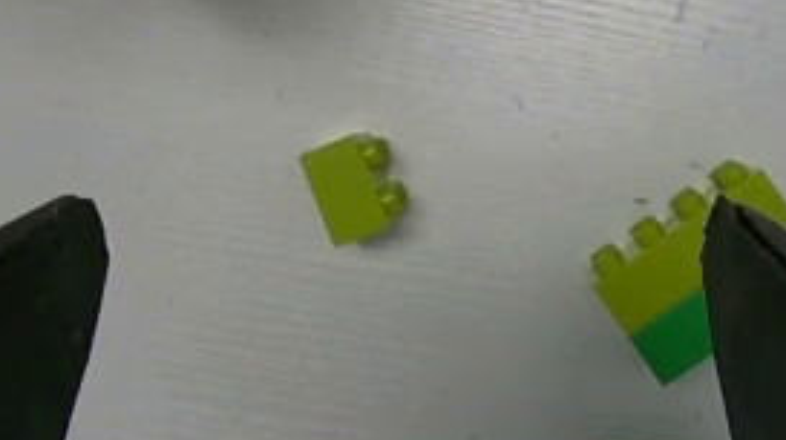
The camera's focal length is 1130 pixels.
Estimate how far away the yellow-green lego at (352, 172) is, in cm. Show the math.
Real size ≈ 3.3 cm
Edge pixels: (339, 138), (376, 235)
Size in pixels = √((376 - 339)² + (235 - 138)²) = 104 px
Depth = focal length × real size / size in pixels = 1130 × 3.3 / 104 = 35.9 cm
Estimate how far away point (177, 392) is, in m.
0.391
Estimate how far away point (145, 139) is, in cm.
39.2
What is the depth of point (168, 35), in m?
0.391
